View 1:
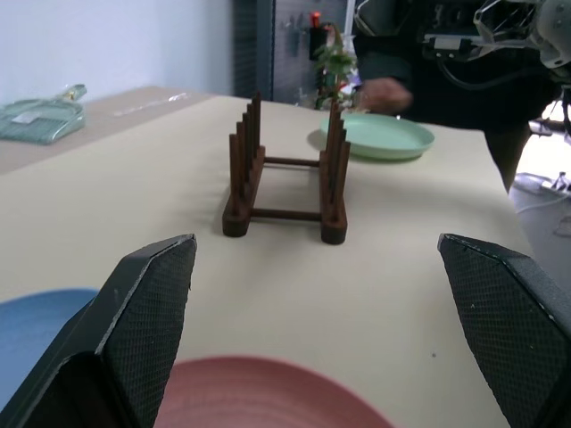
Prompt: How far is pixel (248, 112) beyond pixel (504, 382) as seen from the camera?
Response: 27.6 centimetres

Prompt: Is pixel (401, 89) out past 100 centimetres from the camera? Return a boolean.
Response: false

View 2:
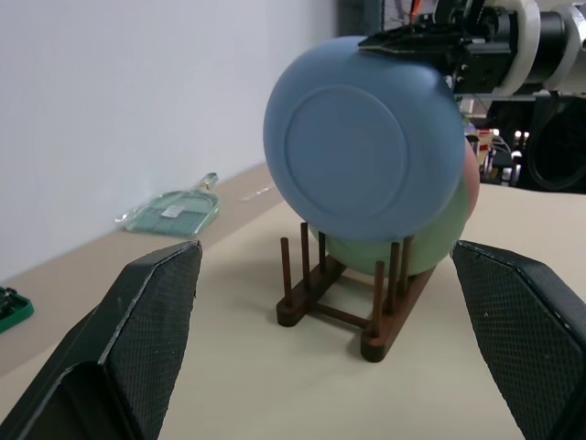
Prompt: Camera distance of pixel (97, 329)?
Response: 6.0 centimetres

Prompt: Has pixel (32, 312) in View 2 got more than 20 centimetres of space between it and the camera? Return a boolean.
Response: true

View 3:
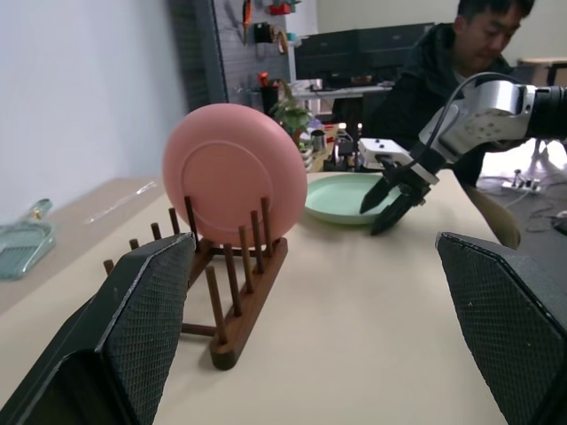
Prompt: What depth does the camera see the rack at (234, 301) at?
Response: 32.7 centimetres

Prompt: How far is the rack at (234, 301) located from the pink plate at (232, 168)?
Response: 15.2 centimetres

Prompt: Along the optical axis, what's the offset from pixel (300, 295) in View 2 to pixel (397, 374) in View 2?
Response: -8.3 centimetres

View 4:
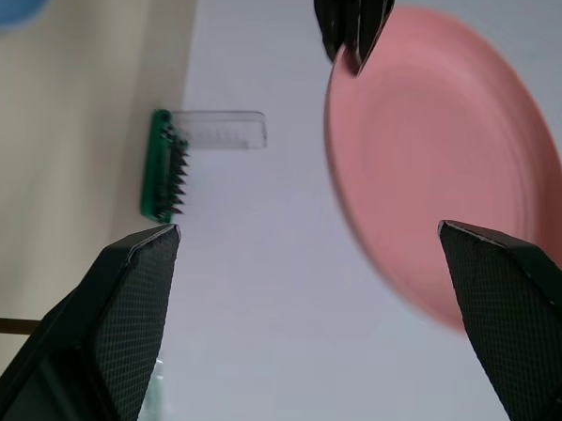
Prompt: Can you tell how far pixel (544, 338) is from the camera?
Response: 6.4 centimetres

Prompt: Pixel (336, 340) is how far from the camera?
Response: 57.0 centimetres

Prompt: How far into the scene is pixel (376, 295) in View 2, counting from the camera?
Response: 30.4 centimetres

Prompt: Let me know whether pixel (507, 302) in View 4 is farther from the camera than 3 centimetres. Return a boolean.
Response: true

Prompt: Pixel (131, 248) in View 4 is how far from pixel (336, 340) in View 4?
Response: 54.5 centimetres

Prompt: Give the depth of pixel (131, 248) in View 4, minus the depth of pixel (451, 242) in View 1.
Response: -2.5 centimetres

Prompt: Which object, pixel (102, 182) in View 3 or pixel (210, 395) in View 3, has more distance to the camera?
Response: pixel (102, 182) in View 3

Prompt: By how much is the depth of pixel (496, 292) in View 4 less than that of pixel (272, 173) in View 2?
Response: 26.5 centimetres

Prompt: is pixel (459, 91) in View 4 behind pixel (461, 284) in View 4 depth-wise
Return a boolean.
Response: true

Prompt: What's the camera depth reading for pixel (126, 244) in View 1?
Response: 30.6 centimetres

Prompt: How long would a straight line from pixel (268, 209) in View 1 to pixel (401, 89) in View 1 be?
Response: 54.0 centimetres

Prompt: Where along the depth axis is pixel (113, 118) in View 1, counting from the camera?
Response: 63.5 centimetres

